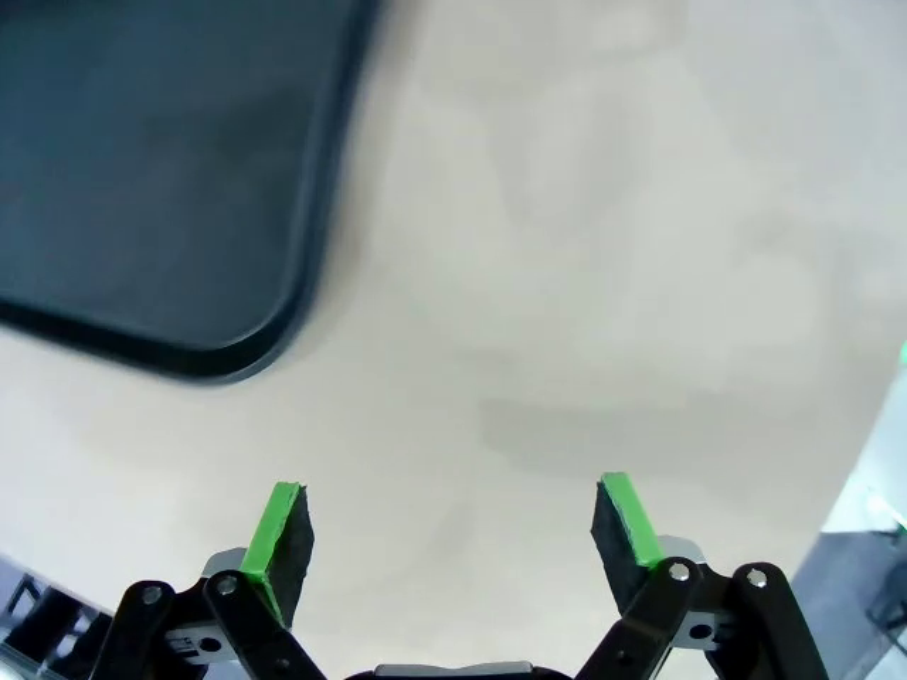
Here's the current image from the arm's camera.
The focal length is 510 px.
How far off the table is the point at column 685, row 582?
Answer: Roughly 12.9 centimeters
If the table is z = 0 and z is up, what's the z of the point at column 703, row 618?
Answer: Roughly 13.3 centimeters
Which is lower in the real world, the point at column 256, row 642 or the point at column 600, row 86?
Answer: The point at column 600, row 86
